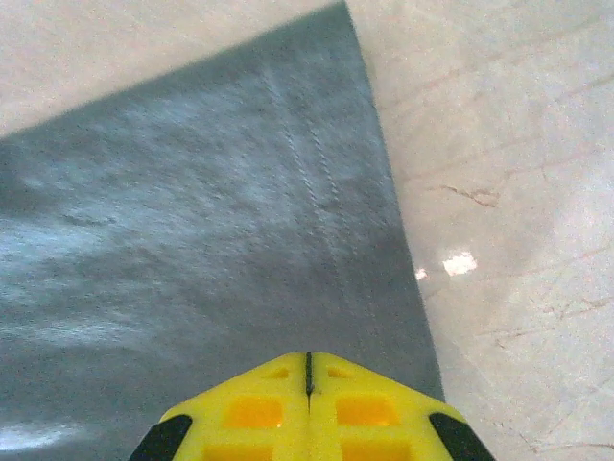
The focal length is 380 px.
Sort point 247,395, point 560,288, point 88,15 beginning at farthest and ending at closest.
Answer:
point 560,288 → point 88,15 → point 247,395

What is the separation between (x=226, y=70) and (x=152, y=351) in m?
0.09

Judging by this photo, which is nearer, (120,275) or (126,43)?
(126,43)

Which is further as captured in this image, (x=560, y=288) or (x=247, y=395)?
(x=560, y=288)

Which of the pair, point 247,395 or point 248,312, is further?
point 248,312

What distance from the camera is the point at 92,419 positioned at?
0.14 m

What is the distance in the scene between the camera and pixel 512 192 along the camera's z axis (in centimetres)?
10.7

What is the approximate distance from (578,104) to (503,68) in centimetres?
2.3

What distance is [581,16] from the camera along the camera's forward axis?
0.09 metres

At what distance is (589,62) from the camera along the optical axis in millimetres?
95

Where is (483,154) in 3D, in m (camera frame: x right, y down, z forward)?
(0.050, -0.021, 0.104)

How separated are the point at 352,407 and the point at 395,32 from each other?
0.09 metres

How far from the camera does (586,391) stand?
0.13 metres

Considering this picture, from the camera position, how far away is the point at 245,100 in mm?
101

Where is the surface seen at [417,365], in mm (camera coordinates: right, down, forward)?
(39, 45, 126)

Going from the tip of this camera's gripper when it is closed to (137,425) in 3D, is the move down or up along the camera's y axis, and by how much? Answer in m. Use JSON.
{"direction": "down", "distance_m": 0.035}

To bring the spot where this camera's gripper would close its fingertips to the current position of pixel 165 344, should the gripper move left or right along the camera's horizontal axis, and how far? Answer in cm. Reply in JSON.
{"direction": "left", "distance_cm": 4.8}

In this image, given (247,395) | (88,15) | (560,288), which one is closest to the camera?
(247,395)

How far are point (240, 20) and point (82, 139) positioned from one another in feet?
0.18

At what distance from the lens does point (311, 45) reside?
0.10m

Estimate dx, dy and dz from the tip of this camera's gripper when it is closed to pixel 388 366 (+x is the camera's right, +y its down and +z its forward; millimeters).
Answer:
(27, 10, 34)

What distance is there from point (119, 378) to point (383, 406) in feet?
0.33

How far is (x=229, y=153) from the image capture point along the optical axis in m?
0.10

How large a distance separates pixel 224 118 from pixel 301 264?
48 mm

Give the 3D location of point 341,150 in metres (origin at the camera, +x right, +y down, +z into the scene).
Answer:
(0.011, -0.022, 0.104)

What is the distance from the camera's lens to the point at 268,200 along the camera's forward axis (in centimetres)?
11.0

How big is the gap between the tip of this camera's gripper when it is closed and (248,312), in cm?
3.5
